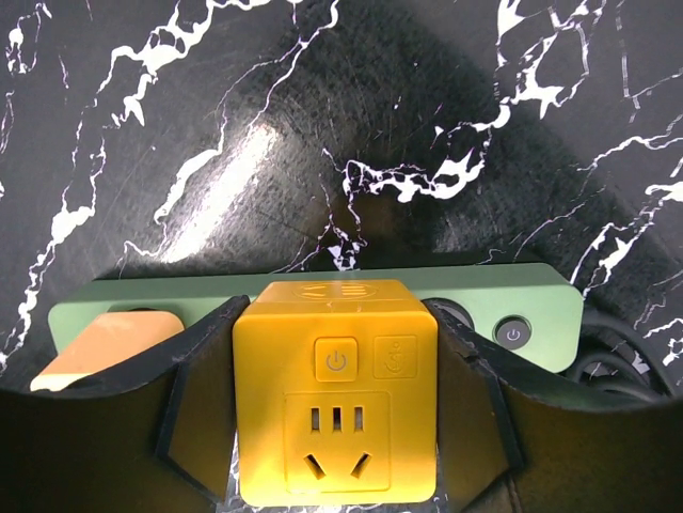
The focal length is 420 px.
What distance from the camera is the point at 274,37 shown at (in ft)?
0.592

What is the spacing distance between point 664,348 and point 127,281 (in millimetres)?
285

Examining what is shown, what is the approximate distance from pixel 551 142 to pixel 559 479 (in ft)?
0.628

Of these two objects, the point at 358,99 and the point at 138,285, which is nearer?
the point at 358,99

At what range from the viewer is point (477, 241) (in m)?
0.205

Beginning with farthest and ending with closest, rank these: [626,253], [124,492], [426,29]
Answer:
[626,253] → [426,29] → [124,492]

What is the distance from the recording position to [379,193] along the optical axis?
0.655 ft

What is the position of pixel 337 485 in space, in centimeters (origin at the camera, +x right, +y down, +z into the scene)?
(-0.1, 6.2, 11.5)

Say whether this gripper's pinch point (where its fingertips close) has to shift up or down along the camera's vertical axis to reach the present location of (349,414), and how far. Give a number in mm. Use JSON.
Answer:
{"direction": "down", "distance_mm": 23}

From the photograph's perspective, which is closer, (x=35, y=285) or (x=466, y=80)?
(x=466, y=80)

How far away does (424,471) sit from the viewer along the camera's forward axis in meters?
0.057

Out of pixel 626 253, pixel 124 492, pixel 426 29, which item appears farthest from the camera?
pixel 626 253

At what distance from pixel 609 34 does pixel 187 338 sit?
203 millimetres

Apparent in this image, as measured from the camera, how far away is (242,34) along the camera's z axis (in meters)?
0.180

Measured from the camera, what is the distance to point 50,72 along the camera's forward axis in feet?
0.618

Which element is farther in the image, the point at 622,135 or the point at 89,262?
the point at 89,262

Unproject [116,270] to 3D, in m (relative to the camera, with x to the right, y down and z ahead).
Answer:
(-0.119, 0.006, 0.218)

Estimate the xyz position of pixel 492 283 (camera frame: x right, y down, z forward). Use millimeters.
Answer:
(67, 10, 186)

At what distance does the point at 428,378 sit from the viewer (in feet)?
0.269

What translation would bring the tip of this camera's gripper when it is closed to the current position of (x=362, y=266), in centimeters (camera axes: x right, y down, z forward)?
(1.2, -1.6, 6.3)

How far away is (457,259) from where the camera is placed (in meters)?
0.208

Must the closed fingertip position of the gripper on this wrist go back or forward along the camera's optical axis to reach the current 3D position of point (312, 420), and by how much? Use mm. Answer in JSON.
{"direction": "back", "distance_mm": 35}

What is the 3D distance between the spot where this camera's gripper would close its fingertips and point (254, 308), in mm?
36

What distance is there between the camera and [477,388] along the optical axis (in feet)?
0.254

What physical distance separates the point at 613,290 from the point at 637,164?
0.206ft

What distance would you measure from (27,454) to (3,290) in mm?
253

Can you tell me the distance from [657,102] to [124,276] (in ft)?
0.883
